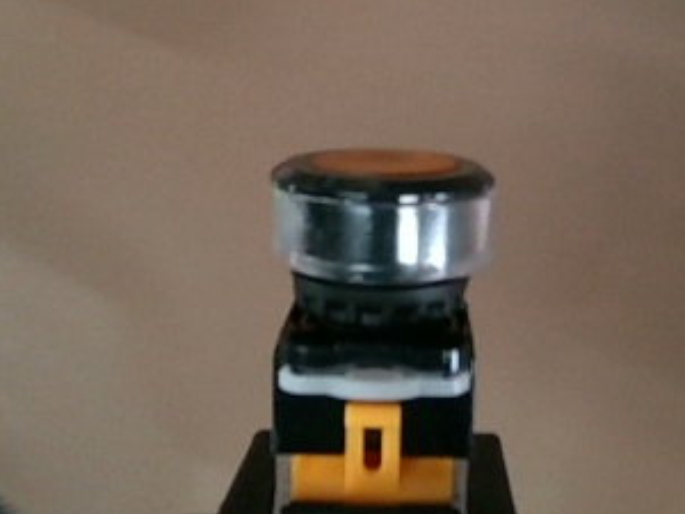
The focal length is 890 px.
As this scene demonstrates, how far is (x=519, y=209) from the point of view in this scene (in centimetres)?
52.2

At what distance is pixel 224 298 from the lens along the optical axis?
678 millimetres

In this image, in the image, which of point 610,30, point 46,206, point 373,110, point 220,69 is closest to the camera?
point 610,30

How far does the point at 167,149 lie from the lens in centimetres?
64.5

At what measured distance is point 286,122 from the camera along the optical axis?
1.910ft

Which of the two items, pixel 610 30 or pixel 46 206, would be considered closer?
pixel 610 30

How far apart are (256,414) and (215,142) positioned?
0.728ft

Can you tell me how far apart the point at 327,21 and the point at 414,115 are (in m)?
0.08

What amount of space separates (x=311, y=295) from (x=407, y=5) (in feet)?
1.28

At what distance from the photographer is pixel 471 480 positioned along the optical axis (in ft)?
0.46

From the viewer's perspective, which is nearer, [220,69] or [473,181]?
[473,181]

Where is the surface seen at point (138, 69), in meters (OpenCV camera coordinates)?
(-0.142, -0.132, 0.628)

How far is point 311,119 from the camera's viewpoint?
571 mm

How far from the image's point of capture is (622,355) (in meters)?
0.53

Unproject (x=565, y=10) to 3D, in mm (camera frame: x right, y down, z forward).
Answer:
(120, -133, 456)

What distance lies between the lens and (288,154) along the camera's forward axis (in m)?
0.59

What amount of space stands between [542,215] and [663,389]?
0.13 m
